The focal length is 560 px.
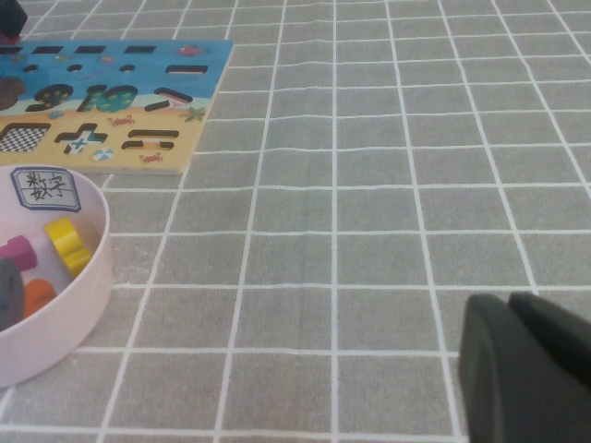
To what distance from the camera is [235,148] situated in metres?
0.393

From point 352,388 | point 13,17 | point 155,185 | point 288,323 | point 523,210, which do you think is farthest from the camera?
point 13,17

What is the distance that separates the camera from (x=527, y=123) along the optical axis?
380 millimetres

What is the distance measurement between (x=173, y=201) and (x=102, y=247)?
89 mm

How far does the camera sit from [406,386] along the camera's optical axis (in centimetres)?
24.5

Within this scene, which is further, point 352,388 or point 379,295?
point 379,295

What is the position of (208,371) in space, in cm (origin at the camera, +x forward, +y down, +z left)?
(26.1, 6.7, 3.7)

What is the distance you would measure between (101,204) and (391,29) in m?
0.324

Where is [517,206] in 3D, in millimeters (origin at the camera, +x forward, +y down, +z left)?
(321, -12, -131)

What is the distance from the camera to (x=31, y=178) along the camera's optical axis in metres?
0.316

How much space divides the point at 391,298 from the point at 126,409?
13.6cm

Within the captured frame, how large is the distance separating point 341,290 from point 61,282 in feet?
0.510

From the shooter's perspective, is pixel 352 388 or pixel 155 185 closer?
pixel 352 388

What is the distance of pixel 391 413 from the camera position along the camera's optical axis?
0.237m

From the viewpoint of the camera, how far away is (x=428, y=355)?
0.255m

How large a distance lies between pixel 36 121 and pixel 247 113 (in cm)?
16.4

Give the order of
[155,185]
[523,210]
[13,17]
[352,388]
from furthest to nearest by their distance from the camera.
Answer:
[13,17]
[155,185]
[523,210]
[352,388]

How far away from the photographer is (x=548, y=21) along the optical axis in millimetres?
482

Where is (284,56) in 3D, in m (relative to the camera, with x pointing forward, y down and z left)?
(0.485, -0.149, 0.003)

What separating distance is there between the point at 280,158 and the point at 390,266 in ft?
0.401

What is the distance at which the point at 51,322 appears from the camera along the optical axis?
0.827 feet

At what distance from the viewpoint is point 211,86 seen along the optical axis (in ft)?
1.491

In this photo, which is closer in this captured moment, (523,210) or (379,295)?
(379,295)
